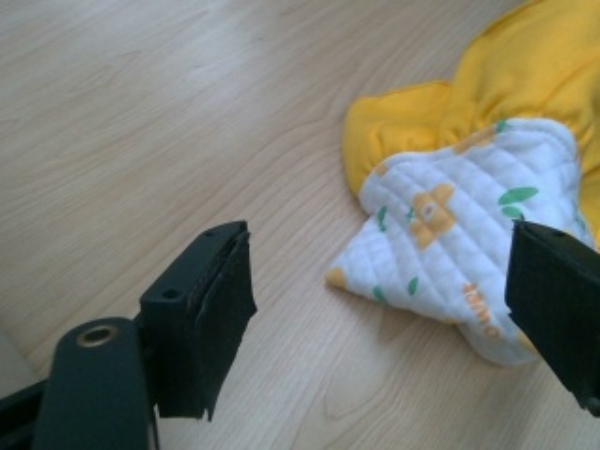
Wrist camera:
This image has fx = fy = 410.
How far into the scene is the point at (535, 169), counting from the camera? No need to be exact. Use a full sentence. The point at (535, 169) is at a depth of 17 cm.
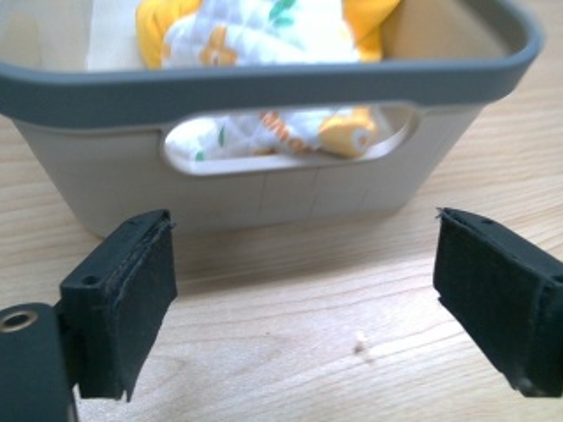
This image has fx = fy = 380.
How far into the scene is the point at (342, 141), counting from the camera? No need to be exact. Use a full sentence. The point at (342, 141) is at a depth of 13 cm.
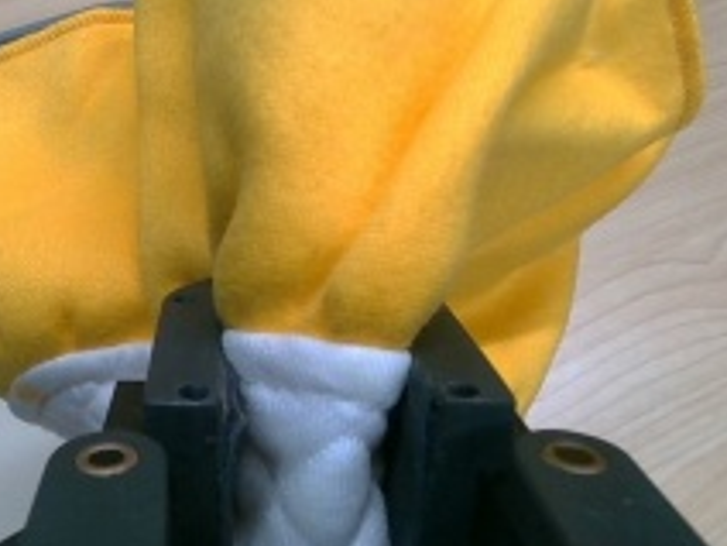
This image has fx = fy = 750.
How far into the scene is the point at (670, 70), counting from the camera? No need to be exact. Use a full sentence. The point at (670, 70) is at a depth of 10 cm.
